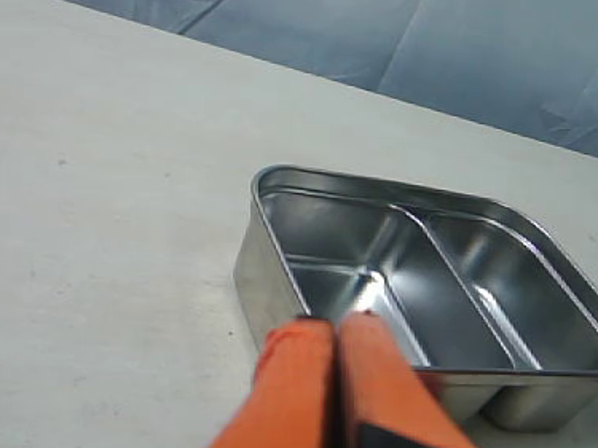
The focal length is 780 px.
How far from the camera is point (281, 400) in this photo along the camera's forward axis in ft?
0.299

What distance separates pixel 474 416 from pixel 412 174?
0.861 ft

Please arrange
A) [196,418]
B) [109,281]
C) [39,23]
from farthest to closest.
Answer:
[39,23]
[109,281]
[196,418]

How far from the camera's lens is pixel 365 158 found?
0.653 m

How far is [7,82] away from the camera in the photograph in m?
0.519

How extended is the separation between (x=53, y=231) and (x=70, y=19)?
27.0 cm

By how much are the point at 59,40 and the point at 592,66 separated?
2.034 feet

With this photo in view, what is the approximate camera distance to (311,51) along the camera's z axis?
2.711 feet

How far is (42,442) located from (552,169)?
2.084ft

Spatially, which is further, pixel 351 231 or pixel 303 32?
pixel 303 32

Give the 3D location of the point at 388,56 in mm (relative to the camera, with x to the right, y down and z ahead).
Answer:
(98, -184, 849)

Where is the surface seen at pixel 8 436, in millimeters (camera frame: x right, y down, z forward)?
(-113, 82, 321)

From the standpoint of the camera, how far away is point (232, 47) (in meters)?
0.800

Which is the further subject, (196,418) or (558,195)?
(558,195)

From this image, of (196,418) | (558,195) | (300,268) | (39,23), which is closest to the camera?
(196,418)

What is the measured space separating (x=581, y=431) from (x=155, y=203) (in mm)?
291

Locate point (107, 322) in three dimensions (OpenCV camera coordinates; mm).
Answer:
(-92, 47, 389)

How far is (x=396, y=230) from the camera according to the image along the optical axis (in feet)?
1.662

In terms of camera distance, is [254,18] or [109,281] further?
[254,18]

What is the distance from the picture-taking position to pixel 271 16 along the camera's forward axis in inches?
31.13

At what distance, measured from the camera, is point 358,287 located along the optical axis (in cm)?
51.0

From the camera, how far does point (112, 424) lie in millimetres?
345

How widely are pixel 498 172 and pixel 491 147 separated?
58mm
